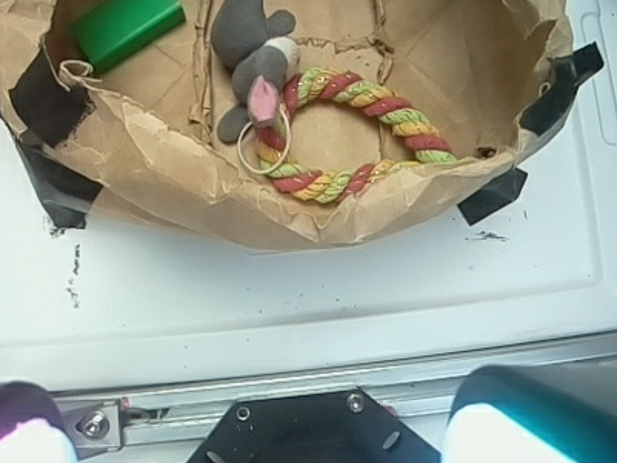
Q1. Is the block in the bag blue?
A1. No, the block in the bag is green.

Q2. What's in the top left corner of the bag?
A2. It's a green rectangular block.

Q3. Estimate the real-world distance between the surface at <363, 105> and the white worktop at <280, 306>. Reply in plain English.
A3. Around 12.2 cm, point to point.

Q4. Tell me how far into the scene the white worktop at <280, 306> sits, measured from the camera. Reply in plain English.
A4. It's 28.7 cm away.

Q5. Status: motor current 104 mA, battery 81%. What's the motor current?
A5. 104 mA

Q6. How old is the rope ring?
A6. Can't tell from the photo.

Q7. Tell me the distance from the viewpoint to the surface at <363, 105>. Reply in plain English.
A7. Close to 29.0 cm.

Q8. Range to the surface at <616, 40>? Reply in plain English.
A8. Depth: 32.3 cm.

